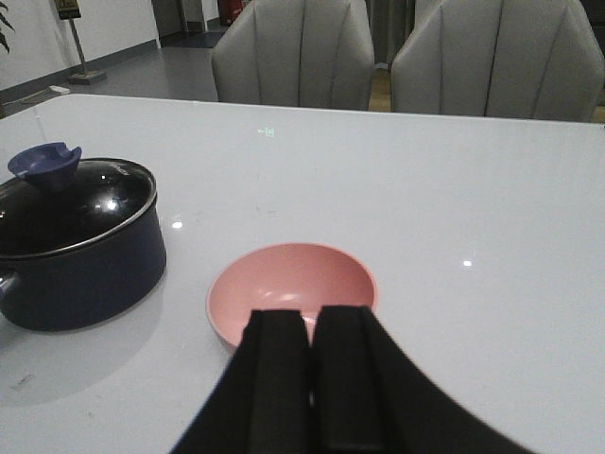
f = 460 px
**Question:** If I'm looking through this camera, how far away is the point at <347, 318>?
[A] 4 centimetres
[B] 2 centimetres
[C] 11 centimetres
[D] 6 centimetres
**Answer:** C

**Question:** How far does the point at <106, 140> lie from the point of view of this shot?
[A] 24 centimetres
[B] 44 centimetres
[C] 13 centimetres
[D] 84 centimetres
**Answer:** D

**Question:** depth of the point at <86, 219>
[A] 27 centimetres
[B] 41 centimetres
**Answer:** B

**Question:** Say the depth of the point at <143, 332>.
[A] 80 centimetres
[B] 153 centimetres
[C] 294 centimetres
[D] 42 centimetres
**Answer:** D

**Question:** Is it the point at <503, 249> or the point at <545, 83> that's farther from the camera?
[A] the point at <545, 83>
[B] the point at <503, 249>
**Answer:** A

**Question:** i need the depth for the point at <86, 437>
[A] 33 centimetres
[B] 61 centimetres
**Answer:** A

**Question:** If you measured straight from the point at <347, 318> to the point at <86, 219> with a ruler, what would you get?
[A] 83 centimetres
[B] 55 centimetres
[C] 36 centimetres
**Answer:** C

